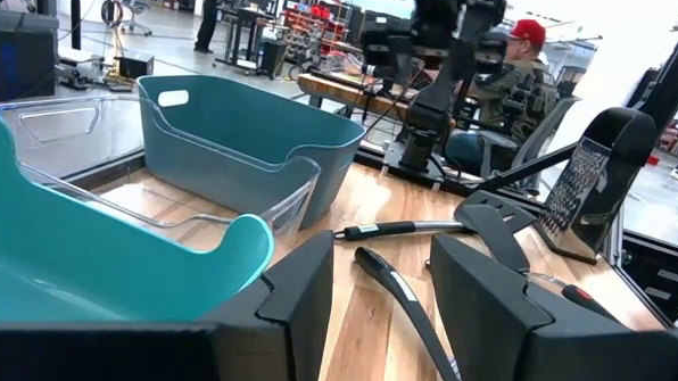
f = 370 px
distance camera to the surface at (x=96, y=210) (cm) = 26.8
farther target (the surface at (x=195, y=104), the surface at (x=627, y=26)) = surface at (x=627, y=26)
the surface at (x=137, y=309) depth (cm) = 28.7
closer to camera (the surface at (x=51, y=287) vs the surface at (x=176, y=243)) = surface at (x=176, y=243)
the surface at (x=139, y=184) z-depth (cm) = 49.8
the surface at (x=195, y=104) distance from the surface at (x=51, y=287) (cm) = 35.8
range the surface at (x=139, y=184) to the surface at (x=627, y=26) (cm) = 457.7
the surface at (x=176, y=243) to the surface at (x=96, y=210) straight line (cm) = 6.7
